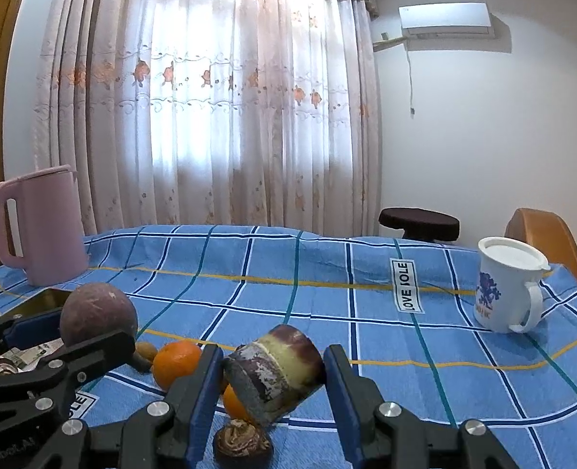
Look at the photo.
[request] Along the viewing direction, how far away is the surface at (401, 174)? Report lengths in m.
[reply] 2.42
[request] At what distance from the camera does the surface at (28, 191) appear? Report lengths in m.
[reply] 0.37
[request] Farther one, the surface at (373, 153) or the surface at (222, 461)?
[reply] surface at (373, 153)
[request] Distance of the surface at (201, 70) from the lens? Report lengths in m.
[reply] 1.22
